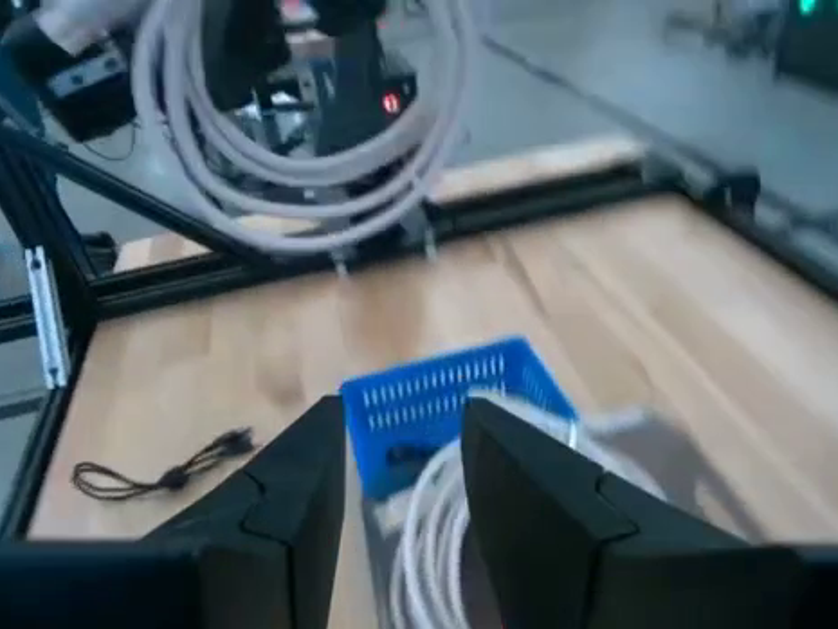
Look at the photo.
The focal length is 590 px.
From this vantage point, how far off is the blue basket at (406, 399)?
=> approximately 47.1 cm
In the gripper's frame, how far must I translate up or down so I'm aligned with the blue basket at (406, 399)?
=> down by 16.8 cm
